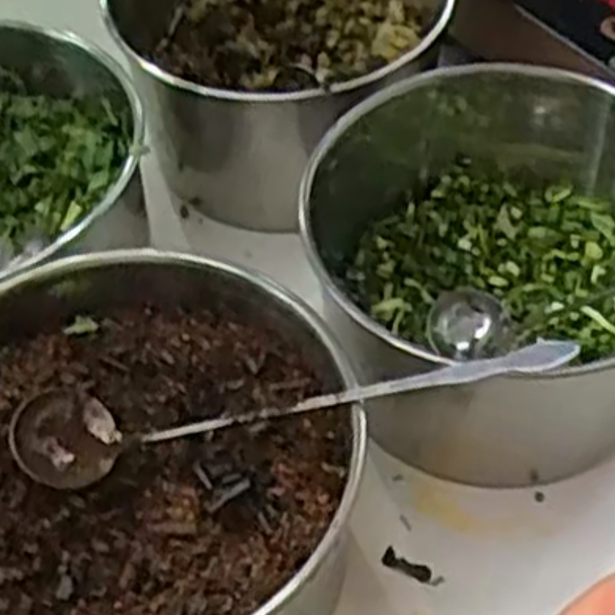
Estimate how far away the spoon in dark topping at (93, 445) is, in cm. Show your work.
Endpoints: (10, 424), (562, 367)
Physical size ≈ 25.0 cm
Size in pixels = √((562 − 10)² + (424 − 367)²) = 555 px
Focal length ≈ 1060 px
Depth = focal length × physical size / size in pixels = 1060 × 25.0 / 555 = 47.7 cm
